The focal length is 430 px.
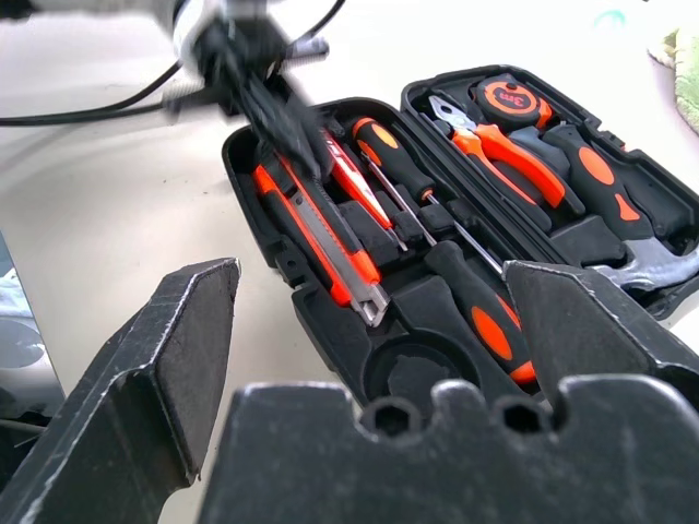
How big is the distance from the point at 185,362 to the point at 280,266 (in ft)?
0.496

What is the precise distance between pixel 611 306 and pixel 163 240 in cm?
24.8

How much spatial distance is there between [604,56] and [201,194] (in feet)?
1.351

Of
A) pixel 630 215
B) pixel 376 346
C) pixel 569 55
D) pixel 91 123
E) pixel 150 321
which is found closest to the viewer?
pixel 150 321

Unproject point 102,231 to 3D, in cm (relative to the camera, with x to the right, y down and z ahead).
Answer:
(-14.9, -1.9, 26.3)

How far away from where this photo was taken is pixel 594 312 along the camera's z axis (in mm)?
69

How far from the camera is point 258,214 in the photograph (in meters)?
0.244

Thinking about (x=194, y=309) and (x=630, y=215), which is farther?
(x=630, y=215)

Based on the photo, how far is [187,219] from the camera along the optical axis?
0.273 m

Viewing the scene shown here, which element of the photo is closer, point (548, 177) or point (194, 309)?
point (194, 309)

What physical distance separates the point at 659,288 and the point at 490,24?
34.0cm

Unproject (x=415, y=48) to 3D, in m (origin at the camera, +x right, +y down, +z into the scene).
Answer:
(0.068, -0.204, 0.407)

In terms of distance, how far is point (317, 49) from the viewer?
24.4cm

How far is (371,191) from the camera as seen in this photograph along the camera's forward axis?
0.260 m

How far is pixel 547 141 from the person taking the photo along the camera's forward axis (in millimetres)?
298

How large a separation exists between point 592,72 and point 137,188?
1.347 ft

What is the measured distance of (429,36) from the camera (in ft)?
1.387

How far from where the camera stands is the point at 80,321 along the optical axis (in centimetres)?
22.5

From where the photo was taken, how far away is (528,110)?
0.316 metres

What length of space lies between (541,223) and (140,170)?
26.3 cm

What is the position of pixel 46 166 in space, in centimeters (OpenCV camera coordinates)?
(-20.5, -6.6, 29.3)

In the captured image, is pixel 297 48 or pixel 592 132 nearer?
pixel 297 48

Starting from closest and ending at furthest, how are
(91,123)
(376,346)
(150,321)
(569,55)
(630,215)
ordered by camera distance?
(150,321) < (376,346) < (630,215) < (91,123) < (569,55)
